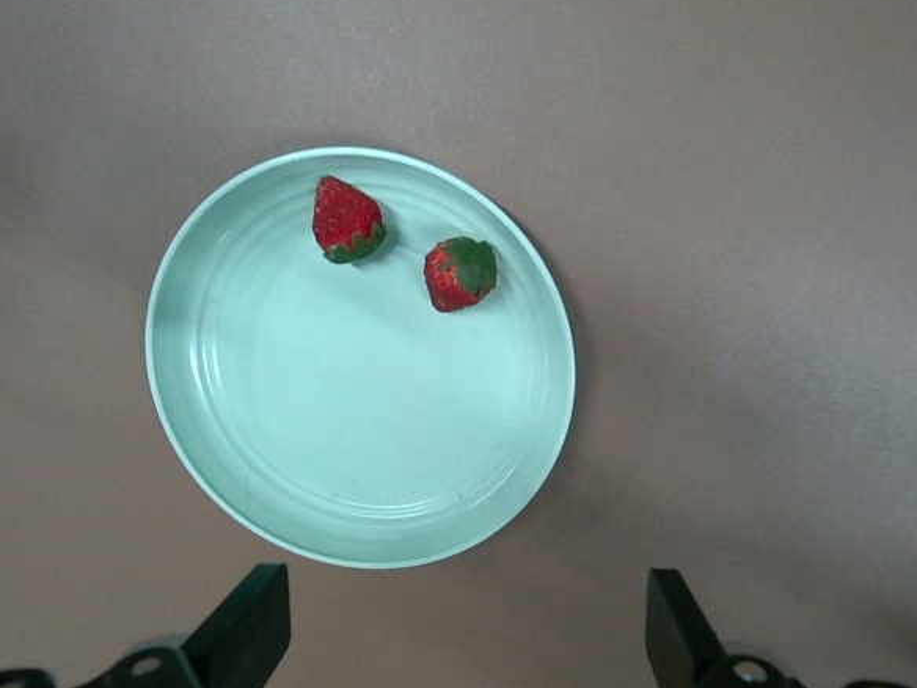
How far in front of the end effector tip, along its axis, is the red strawberry @ (350, 231)? Measure in centimetres. -> 10.1 cm
my fingertips and the mint-green plate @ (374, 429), less than 10 cm apart? Answer yes or no. -> no
how much do we translate the arm in the plane at right angles to the fingers to target the red strawberry @ (350, 231)
Measure in centimetres. -> left: 5.6 cm, then up: 11.3 cm
